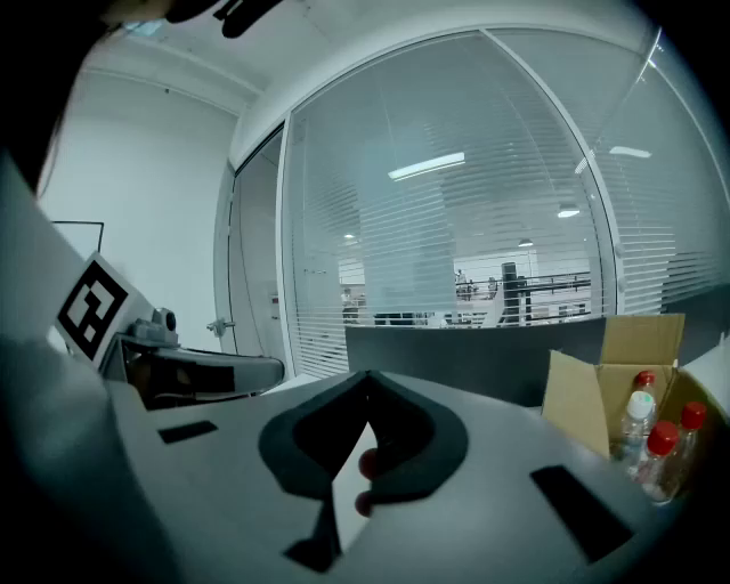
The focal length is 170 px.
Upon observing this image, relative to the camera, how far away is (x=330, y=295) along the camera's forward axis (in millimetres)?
707

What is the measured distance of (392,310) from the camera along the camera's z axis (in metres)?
0.586

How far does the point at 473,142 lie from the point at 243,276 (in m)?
2.131

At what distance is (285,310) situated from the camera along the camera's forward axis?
0.787m

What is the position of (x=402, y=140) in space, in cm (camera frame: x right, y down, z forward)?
(12.7, -53.7, 51.4)

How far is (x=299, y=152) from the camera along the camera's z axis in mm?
771

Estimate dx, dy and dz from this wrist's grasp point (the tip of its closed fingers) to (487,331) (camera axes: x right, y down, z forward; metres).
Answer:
(0.311, 0.061, 0.270)

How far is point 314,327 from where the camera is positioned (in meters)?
0.754

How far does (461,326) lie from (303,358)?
2.366 ft

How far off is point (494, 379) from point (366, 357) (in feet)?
1.273

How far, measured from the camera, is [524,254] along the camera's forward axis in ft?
1.241

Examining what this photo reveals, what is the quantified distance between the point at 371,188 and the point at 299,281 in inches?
20.45

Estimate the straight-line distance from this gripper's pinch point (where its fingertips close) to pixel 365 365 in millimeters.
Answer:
494

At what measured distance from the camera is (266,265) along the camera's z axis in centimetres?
187.1

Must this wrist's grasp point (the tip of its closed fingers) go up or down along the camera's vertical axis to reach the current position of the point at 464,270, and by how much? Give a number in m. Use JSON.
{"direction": "up", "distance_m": 0.100}

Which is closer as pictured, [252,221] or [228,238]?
[228,238]

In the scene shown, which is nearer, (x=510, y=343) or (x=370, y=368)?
(x=510, y=343)

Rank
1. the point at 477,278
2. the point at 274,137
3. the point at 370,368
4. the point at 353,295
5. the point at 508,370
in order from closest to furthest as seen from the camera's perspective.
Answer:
the point at 508,370, the point at 477,278, the point at 370,368, the point at 353,295, the point at 274,137

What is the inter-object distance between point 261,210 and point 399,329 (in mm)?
2264

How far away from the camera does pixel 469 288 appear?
1.532 ft

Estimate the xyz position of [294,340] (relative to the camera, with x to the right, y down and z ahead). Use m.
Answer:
(-0.362, 0.269, 0.797)

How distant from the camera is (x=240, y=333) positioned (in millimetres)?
1526

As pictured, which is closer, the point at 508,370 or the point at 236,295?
the point at 508,370

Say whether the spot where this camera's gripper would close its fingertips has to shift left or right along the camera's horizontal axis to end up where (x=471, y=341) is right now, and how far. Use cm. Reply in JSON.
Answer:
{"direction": "right", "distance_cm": 27.8}

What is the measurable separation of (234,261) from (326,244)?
1532 mm

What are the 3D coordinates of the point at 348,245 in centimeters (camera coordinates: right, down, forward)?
(-7.4, -15.9, 65.4)

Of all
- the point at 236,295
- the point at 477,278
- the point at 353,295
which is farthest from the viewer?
the point at 236,295
